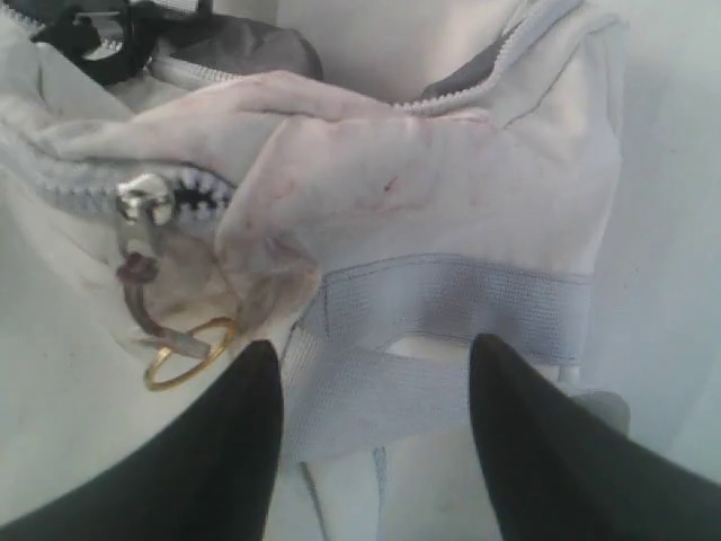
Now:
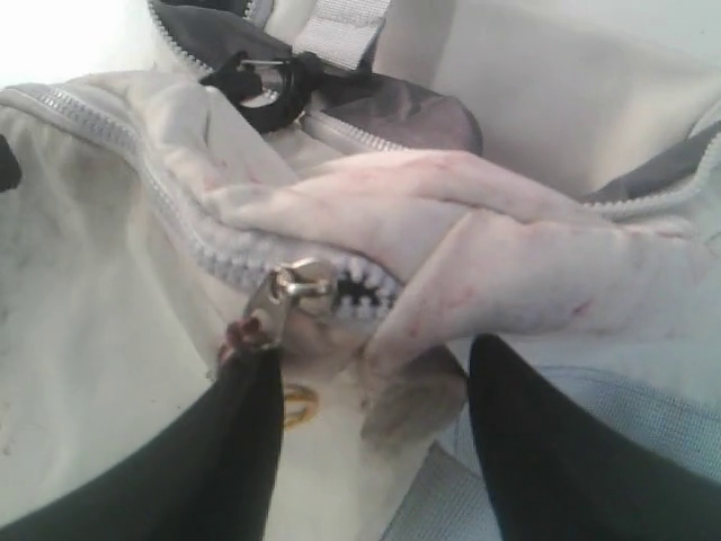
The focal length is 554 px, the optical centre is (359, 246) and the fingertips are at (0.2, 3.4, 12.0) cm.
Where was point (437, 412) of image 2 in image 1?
[295, 297]
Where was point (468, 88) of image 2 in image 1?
[306, 20]
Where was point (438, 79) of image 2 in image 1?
[279, 14]
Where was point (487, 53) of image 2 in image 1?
out of view
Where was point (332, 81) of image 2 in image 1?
[175, 26]
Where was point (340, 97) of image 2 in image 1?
[185, 40]
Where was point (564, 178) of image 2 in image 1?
[401, 92]
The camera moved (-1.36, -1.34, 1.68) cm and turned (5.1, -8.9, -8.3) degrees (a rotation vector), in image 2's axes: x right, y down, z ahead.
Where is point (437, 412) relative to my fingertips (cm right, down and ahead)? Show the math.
Match in image 1: (295, 297)
Lens distortion: small
With the camera's turn undone = (295, 297) rotated by (-5.1, 8.9, 8.3) degrees = (371, 343)
Parallax in y = 343 − 412 = -69 px
Pixels from centre = 343 − 246 = 97 px
Depth = (focal length × move down − pixels from centre × move ahead) / parallax = (554 × (-1.34) − 97 × 1.68) / (-69) = (-742.36 − 162.96) / (-69) = -905.32 / (-69) = 13.1 cm
Right of the camera = (x − centre x) × depth / focal length = (437 − 359) × 13.1 / 554 = 1.8 cm
Down from the camera = (y − centre y) × depth / focal length = (412 − 246) × 13.1 / 554 = 3.9 cm
From the fingertips = (right, down, depth) − fingertips = (1.8, 3.9, 13.1) − (0.2, 3.4, 12.0) = (1.6, 0.5, 1.1) cm
Between the fingers? maybe
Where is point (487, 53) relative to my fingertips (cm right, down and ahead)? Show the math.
Match in image 1: out of view, so can't triangulate
Depth ≈ 24.1 cm
Right of the camera = (x − centre x) × depth / focal length = (487 − 359) × 24.1 / 554 = 5.6 cm
Down from the camera = (y − centre y) × depth / focal length = (53 − 246) × 24.1 / 554 = -8.4 cm
From the fingertips = (right, down, depth) − fingertips = (5.6, -8.4, 24.1) − (0.2, 3.4, 12.0) = (5.4, -11.8, 12.1) cm
Between the fingers? no
